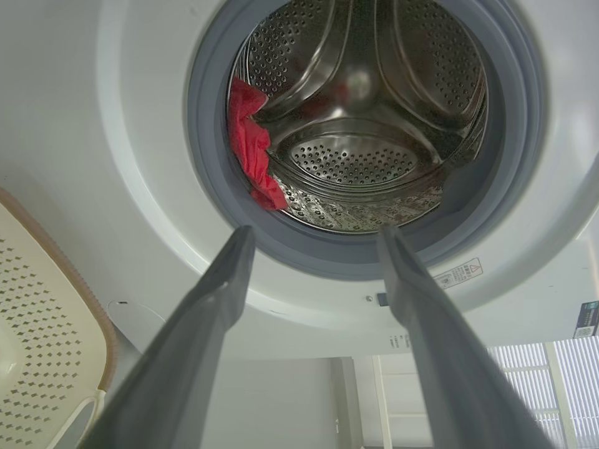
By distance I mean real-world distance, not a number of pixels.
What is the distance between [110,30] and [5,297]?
1.146 ft

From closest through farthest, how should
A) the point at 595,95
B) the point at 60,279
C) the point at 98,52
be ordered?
the point at 595,95 → the point at 98,52 → the point at 60,279

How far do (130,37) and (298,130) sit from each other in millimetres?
438

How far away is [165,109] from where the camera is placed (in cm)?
32.2

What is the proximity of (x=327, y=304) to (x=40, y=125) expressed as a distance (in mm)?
397

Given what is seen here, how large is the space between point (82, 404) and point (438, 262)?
44.8 cm

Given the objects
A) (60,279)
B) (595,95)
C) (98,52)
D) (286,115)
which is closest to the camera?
(595,95)

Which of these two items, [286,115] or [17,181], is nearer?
[17,181]

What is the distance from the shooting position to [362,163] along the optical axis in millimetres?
724

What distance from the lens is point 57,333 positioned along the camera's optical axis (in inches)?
16.01

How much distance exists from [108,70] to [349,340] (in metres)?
0.428

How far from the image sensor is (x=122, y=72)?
1.002 ft

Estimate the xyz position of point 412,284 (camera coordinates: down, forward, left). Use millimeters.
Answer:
(16, 78, -29)

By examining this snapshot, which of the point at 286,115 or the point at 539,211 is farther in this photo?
the point at 286,115

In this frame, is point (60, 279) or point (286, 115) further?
point (286, 115)

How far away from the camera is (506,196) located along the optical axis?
11.73 inches

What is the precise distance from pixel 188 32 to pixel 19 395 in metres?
0.473

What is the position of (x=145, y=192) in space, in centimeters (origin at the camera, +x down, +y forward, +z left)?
(-3.8, 37.7, 18.3)

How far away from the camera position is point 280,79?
642 mm

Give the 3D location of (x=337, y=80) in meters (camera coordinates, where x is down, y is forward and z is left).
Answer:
(-0.296, 0.619, -0.077)

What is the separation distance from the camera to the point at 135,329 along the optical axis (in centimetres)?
53.1

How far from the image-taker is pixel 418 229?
0.385 metres

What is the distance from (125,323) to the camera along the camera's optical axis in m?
0.528
